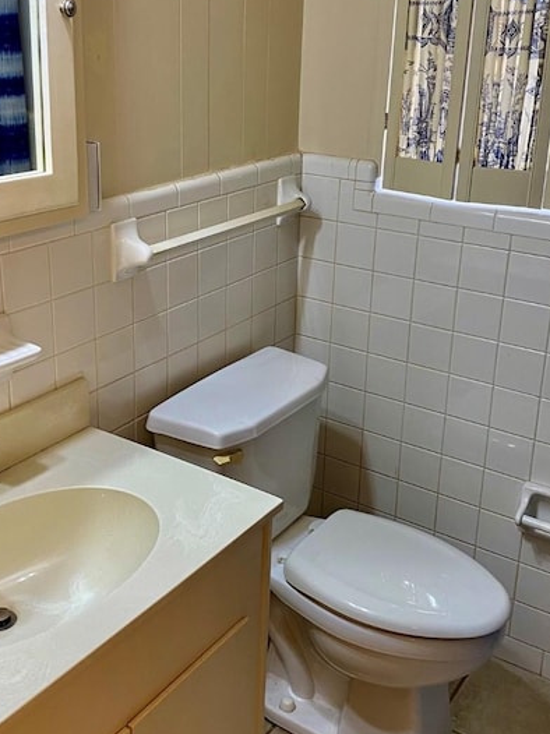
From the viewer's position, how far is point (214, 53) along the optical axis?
70.9 inches

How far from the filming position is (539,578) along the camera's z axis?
2.18 metres

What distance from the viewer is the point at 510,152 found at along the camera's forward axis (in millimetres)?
1938

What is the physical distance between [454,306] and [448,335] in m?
0.07

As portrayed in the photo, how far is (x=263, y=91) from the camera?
78.0 inches

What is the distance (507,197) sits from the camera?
6.44 ft

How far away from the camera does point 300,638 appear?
80.2 inches

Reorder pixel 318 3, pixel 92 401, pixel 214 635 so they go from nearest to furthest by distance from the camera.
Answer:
pixel 214 635
pixel 92 401
pixel 318 3

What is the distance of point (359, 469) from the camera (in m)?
2.37

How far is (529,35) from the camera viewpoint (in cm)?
184

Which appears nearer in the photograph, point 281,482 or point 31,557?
point 31,557

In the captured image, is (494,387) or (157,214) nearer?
(157,214)

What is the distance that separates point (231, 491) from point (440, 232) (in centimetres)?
89

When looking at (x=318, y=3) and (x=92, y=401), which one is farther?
(x=318, y=3)

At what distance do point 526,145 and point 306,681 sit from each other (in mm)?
1290

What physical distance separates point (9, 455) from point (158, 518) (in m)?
0.31

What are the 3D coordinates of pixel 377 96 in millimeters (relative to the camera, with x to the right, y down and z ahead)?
(238, -626, 2035)

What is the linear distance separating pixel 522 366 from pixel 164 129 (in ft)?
3.17

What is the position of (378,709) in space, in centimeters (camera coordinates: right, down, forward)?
(22, 71, 192)

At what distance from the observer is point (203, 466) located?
70.5 inches

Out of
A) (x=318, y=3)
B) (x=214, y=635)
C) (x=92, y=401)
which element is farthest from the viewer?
(x=318, y=3)

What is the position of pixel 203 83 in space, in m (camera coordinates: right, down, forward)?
(-0.15, -0.58, 1.79)

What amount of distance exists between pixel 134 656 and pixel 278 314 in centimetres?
115
